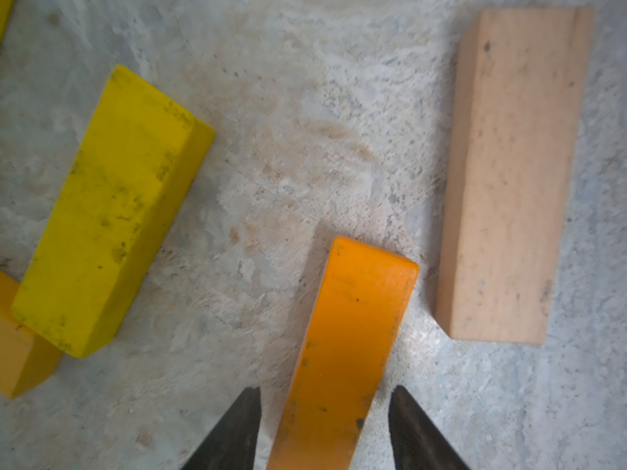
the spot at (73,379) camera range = 106 mm
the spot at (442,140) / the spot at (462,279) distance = 43 mm
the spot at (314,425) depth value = 87 mm
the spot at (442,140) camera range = 85 mm
